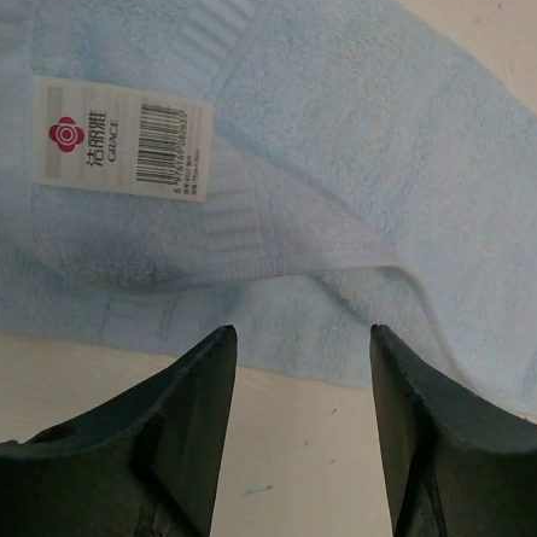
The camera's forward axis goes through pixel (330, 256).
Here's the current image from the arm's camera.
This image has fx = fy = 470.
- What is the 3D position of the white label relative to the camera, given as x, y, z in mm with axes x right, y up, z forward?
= (-69, 37, 147)
